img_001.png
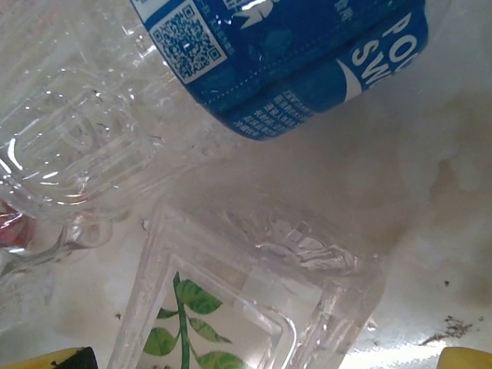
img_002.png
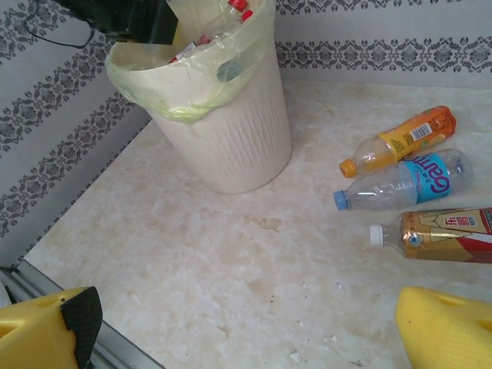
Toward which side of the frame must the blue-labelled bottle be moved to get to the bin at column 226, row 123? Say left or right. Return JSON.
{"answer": "left"}
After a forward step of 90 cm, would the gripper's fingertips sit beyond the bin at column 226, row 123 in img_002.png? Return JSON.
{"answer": true}
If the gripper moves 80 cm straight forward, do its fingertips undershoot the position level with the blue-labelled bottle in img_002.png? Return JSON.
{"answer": false}
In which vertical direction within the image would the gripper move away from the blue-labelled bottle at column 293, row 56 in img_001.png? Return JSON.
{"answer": "down"}
